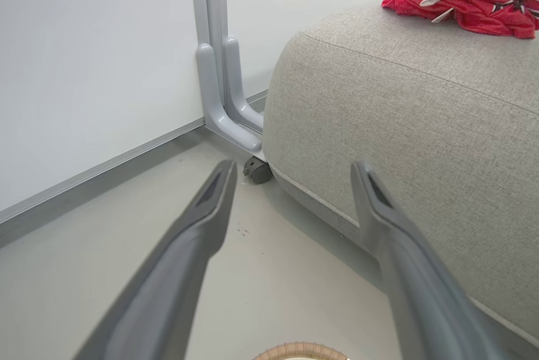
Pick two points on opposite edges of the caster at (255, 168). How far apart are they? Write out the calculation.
Actual size ≈ 6.0 cm
Opposite edges: (246, 161), (268, 179)
Apparent size = sqrt((268 - 246)^2 + (179 - 161)^2) = 28 px
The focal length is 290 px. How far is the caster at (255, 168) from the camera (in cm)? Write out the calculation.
Distance from the camera = focal length * actual size / apparent size = 290 * 6.0 / 28 = 62.1 cm
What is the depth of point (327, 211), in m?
0.429
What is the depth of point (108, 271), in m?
0.430
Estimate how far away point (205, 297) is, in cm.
41.4
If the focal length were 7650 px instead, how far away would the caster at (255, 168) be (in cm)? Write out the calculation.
Distance from the camera = focal length * actual size / apparent size = 7650 * 6.0 / 28 = 1639.3 cm
